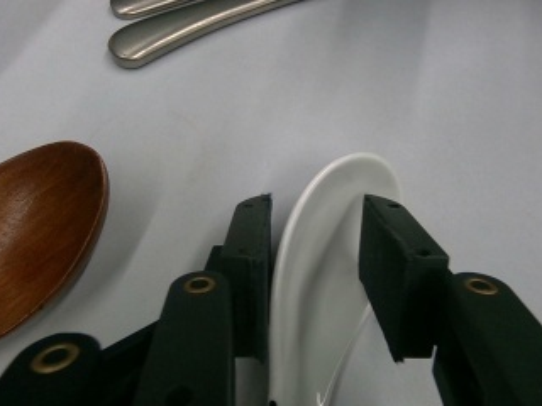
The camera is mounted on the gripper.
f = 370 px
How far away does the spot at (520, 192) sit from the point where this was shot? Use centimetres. Close to 13 centimetres.
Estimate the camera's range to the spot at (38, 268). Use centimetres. The spot at (38, 268) sits about 9 centimetres away.
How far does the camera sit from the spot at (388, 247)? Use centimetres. Approximately 7 centimetres.
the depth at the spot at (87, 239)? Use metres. Approximately 0.10 metres.
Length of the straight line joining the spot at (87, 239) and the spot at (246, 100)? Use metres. My estimate is 0.07 metres.
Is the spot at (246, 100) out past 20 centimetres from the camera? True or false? false
